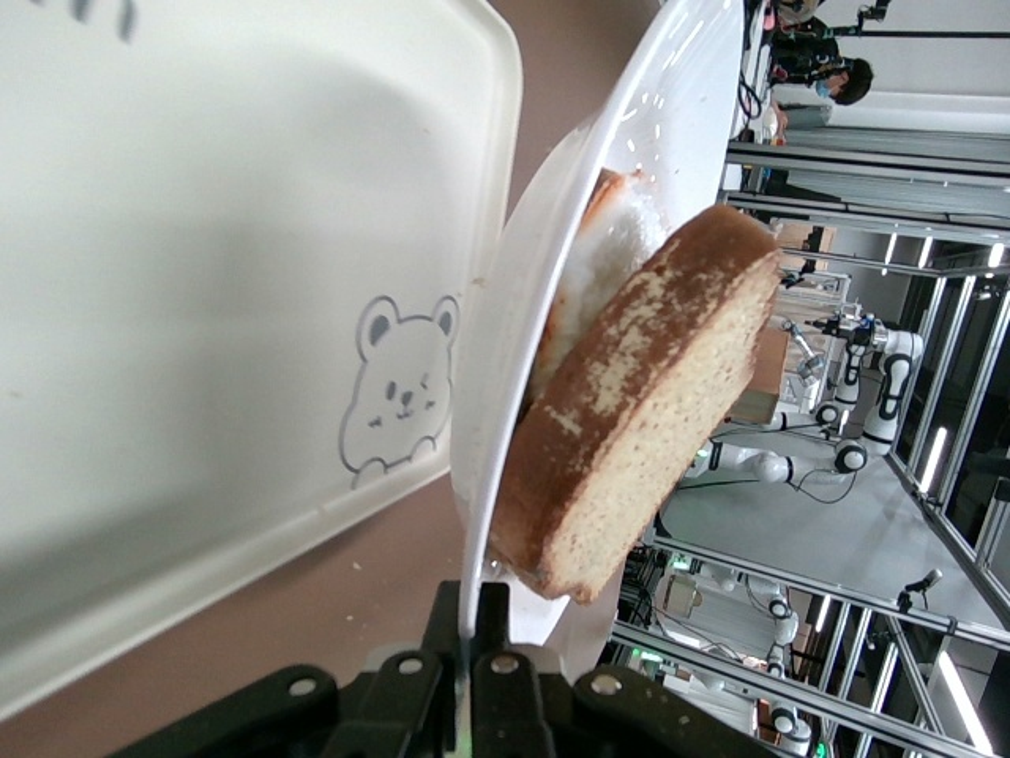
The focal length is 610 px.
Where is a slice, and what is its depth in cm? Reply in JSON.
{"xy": [619, 425], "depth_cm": 11.9}
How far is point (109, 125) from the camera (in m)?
0.17
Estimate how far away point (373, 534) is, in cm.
34.8
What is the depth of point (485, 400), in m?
0.12
